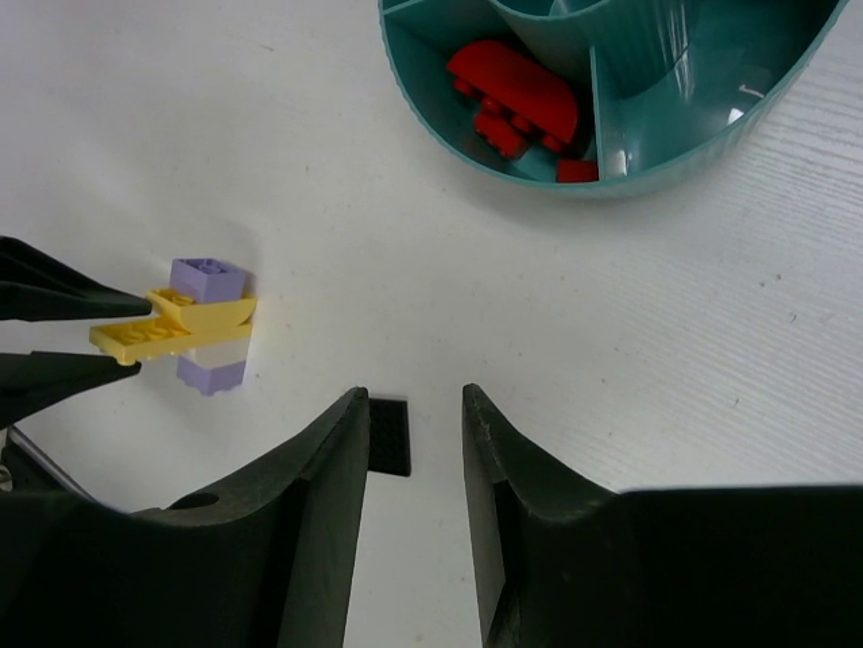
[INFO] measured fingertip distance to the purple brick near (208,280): 22 centimetres
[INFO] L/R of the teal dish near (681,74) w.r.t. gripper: right
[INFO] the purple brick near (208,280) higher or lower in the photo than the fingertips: higher
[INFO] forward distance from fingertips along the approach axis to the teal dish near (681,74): 14 centimetres
